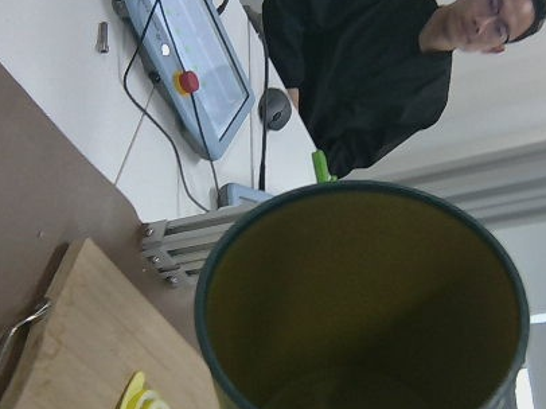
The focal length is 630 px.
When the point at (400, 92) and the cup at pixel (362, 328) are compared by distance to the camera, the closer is the cup at pixel (362, 328).
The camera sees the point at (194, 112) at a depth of 88.2 centimetres.
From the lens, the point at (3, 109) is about 46.9 centimetres away.
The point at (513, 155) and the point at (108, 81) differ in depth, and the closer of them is the point at (513, 155).
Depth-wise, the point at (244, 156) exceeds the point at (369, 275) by 89.1 centimetres.
